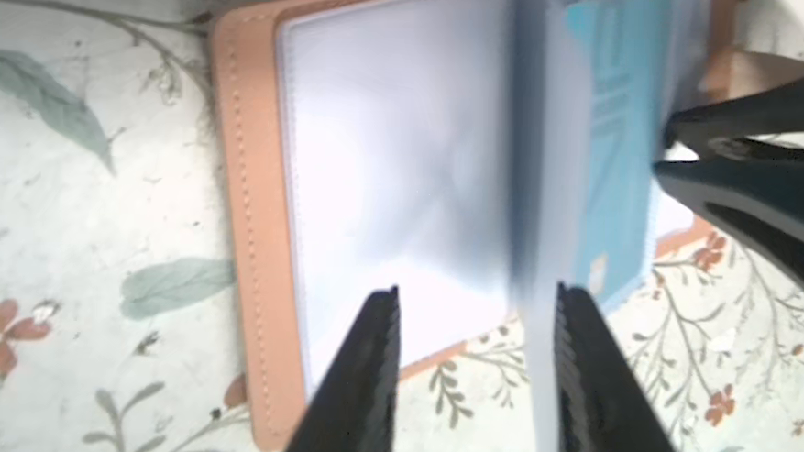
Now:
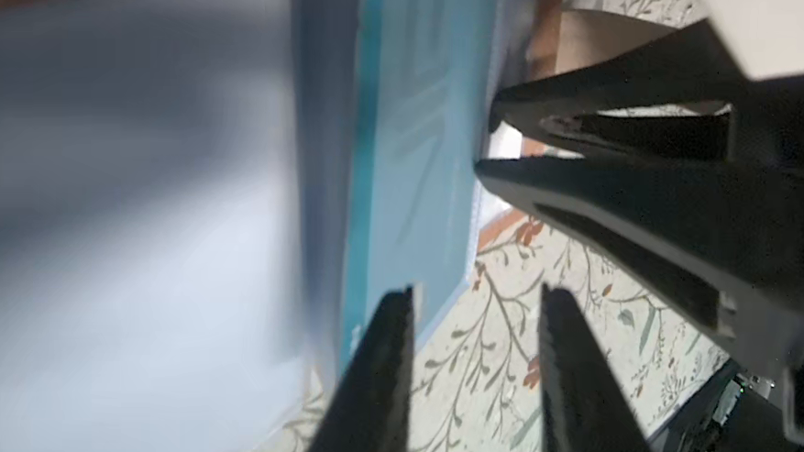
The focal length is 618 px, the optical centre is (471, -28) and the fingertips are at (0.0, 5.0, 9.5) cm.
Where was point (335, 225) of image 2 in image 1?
[534, 179]
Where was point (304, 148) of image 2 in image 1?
[513, 122]
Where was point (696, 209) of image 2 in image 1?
out of view
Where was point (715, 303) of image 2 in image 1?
out of view
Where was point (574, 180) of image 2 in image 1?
[732, 177]
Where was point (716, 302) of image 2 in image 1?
out of view
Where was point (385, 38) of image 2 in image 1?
[576, 46]
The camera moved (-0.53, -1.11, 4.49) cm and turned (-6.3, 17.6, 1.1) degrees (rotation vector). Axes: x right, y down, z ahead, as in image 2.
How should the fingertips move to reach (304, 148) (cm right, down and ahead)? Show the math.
Match in image 1: (513, 122)
Lens distortion: small
With the camera's turn undone = (513, 122) rotated by (6.3, -17.6, -1.1) degrees = (323, 55)
Disparity in y = 55 - 148 = -93 px
Pixels from centre = 55 - (-28) = 83 px
Depth = (focal length * move down - pixels from centre * move ahead) / disparity = (618 * (-1.11) - 83 * 4.49) / (-93) = (-685.98 - 372.67) / (-93) = -1058.65 / (-93) = 11.4 cm
Right of the camera = (x - centre x) * depth / focal length = (304 - 471) * 11.4 / 618 = -3.1 cm
Down from the camera = (y - centre y) * depth / focal length = (148 - (-28)) * 11.4 / 618 = 3.2 cm
Offset = (right, down, depth) - fingertips = (-3.1, 3.2, 11.4) - (0.0, 5.0, 9.5) = (-3.1, -1.8, 1.9) cm
Between the fingers? no
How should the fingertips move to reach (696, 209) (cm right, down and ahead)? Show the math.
Match in image 1: out of view, so can't triangulate
Estimated depth ≈ 10.9 cm
Right of the camera ≈ 4.0 cm
Down from the camera ≈ 3.9 cm
Offset = (right, down, depth) - fingertips = (4.0, 3.9, 10.9) - (0.0, 5.0, 9.5) = (4.0, -1.1, 1.4) cm
Between the fingers? no
